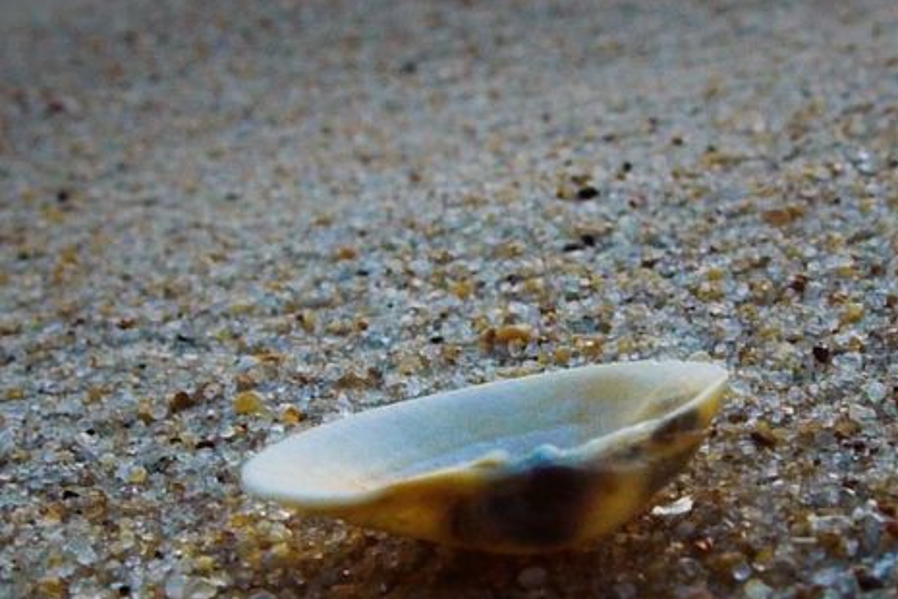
[request] How long is the seashell near (505, 455)? Tell me briefly.
[reply] About 1.5 in, I think.
[request] i need the depth for the seashell near (505, 455)
Tell me briefly.
[reply] Close to 7.8 in.
